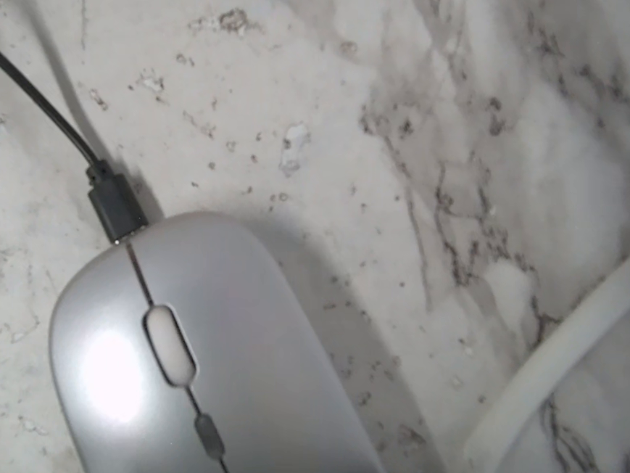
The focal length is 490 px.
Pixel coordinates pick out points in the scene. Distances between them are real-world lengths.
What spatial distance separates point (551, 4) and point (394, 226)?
0.062 m

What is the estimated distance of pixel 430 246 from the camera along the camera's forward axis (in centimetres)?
13.0

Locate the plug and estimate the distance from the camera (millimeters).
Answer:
(119, 207), 108 millimeters

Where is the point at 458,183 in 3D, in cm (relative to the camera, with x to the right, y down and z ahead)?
(3.2, -1.2, 13.1)

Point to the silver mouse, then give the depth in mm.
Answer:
[226, 412], 92 mm

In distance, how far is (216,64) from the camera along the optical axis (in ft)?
0.389

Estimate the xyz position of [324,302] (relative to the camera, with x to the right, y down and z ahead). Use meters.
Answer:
(0.001, 0.015, 0.124)

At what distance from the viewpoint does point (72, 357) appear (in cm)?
8.7

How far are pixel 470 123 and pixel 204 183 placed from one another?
0.065 m

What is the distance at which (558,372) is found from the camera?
0.435 feet

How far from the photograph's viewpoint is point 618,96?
5.48 inches

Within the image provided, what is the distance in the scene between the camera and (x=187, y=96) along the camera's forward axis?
11.7 centimetres

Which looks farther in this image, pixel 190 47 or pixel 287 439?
pixel 190 47

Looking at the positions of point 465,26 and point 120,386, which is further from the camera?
point 465,26

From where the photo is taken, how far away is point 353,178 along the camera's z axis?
0.126 meters

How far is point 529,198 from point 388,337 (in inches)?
1.80

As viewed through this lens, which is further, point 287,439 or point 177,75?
point 177,75

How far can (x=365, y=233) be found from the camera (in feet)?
0.414
